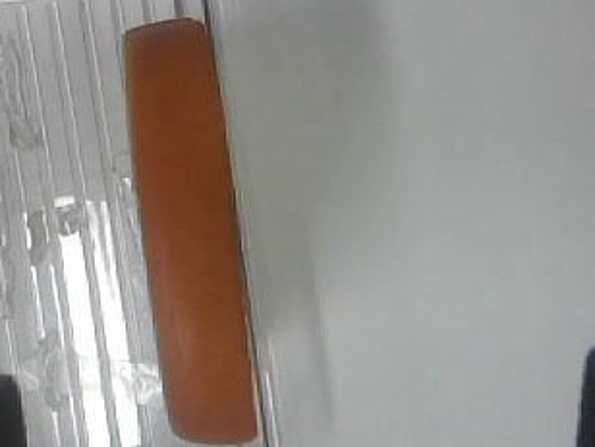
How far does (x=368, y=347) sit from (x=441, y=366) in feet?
0.086

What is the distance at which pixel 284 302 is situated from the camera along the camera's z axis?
34.1 cm

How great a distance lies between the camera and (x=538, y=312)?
0.337 m

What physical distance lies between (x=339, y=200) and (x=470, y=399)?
83mm

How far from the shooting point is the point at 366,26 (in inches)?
13.00

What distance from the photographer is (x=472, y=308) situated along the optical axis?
338 mm

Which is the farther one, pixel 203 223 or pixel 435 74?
pixel 435 74

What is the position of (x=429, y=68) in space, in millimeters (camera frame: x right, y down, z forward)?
(46, -53, 331)

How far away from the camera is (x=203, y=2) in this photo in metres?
0.329

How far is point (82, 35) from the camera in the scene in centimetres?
33.4

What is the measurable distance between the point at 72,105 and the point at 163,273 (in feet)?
0.519

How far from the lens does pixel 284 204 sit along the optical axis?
33.8cm

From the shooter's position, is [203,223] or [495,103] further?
[495,103]

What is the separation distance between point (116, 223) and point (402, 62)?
11.5 centimetres

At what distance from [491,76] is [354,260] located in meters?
0.079

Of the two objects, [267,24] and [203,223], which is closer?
[203,223]

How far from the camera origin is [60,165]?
1.113 ft

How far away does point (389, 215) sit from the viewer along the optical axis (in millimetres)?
336

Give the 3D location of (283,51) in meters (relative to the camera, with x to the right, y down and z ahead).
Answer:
(-0.005, -0.060, 0.332)

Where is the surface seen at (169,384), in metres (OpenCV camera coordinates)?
(-0.027, 0.033, 0.202)

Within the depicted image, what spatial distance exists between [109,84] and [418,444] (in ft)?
0.545
